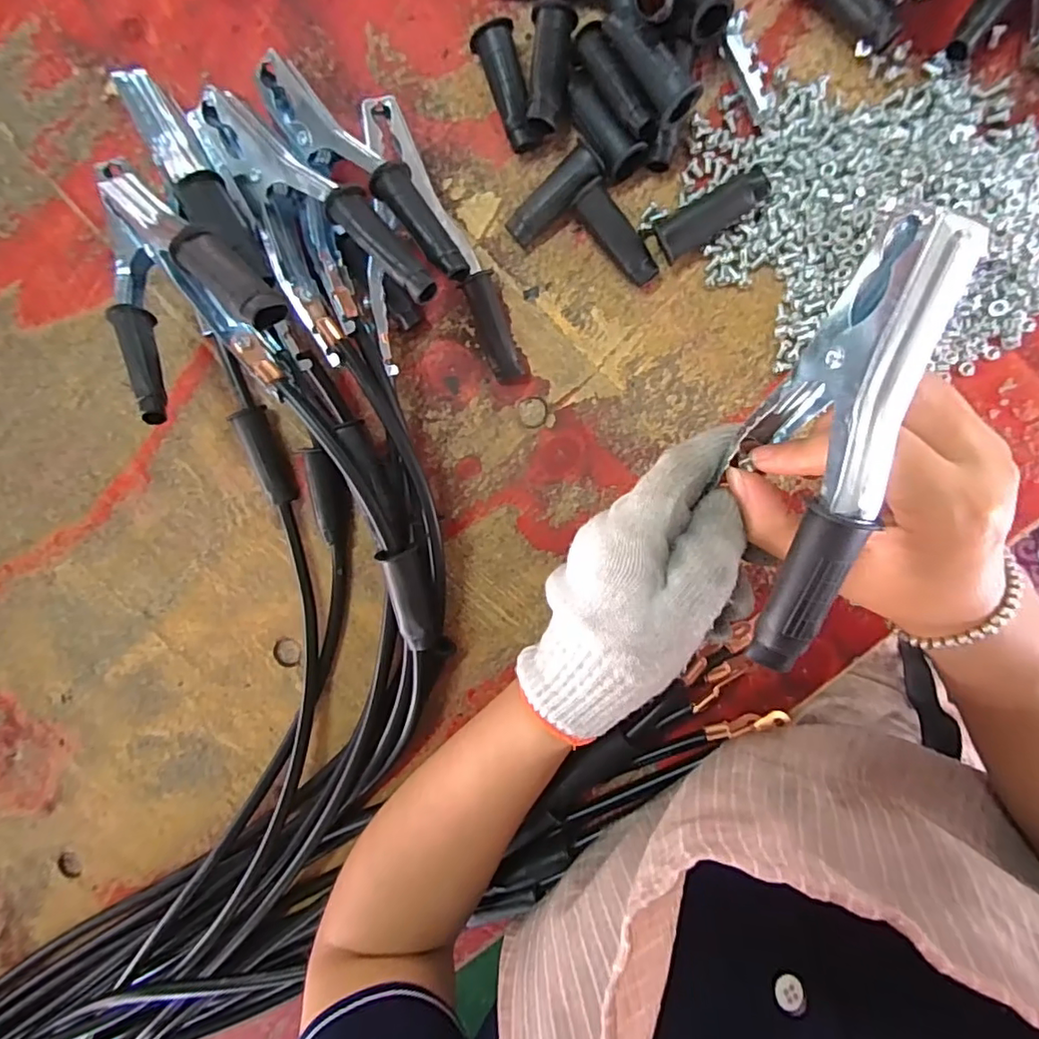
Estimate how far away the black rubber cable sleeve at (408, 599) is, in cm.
32.3
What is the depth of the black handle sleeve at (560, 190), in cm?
32.2
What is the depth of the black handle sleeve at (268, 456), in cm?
35.4
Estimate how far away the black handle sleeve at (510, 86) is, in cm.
31.6
